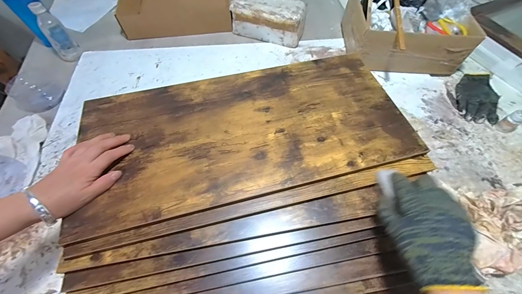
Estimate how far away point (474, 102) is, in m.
0.650
